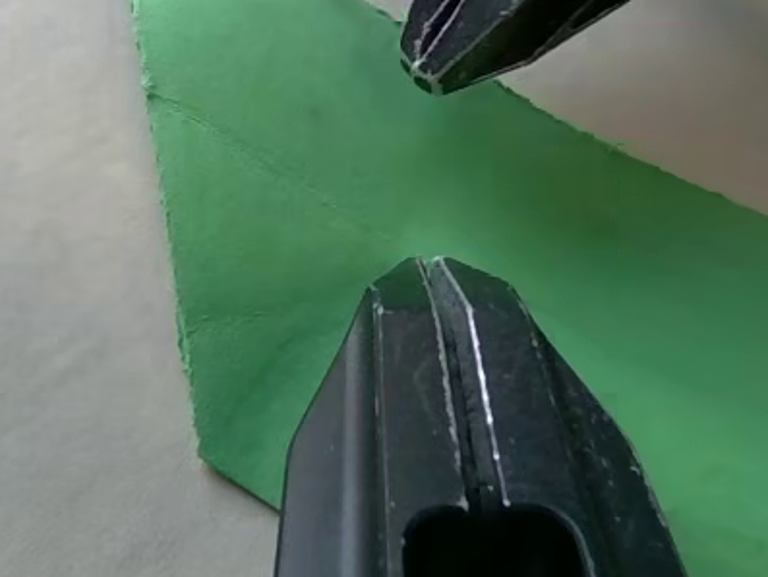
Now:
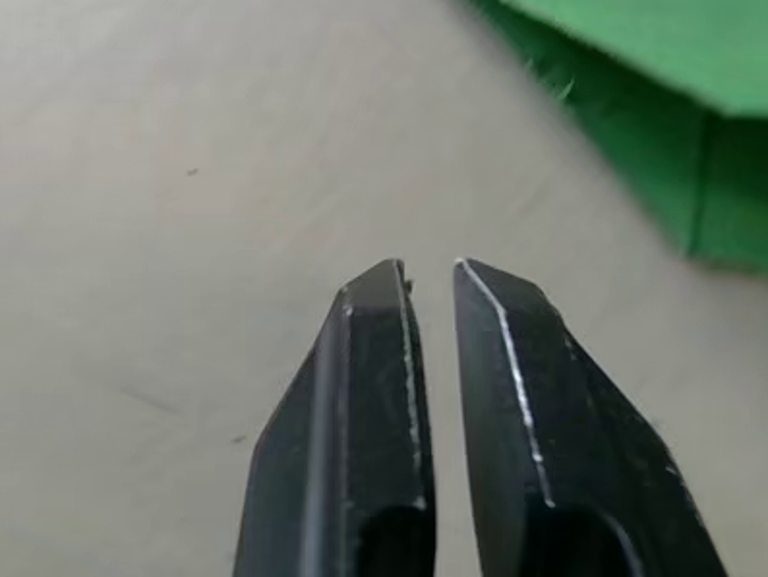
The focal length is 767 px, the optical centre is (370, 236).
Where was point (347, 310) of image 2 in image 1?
on the gripper
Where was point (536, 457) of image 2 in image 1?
on the gripper
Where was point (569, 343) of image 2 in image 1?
on the gripper
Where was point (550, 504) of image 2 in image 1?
on the gripper
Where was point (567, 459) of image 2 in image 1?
on the gripper
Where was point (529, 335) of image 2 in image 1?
on the gripper
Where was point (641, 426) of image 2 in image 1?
on the gripper
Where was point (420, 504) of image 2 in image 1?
on the gripper
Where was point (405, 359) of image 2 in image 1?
on the gripper
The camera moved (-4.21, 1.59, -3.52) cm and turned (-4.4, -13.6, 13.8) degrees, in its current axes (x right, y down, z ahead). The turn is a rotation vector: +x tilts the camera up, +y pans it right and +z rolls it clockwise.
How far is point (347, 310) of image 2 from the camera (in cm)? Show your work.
Same point in image 1: it moves with the camera, so can't triangulate
Estimated depth ≈ 7.6 cm
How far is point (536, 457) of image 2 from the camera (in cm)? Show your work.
Same point in image 1: it moves with the camera, so can't triangulate
Estimated depth ≈ 6.2 cm
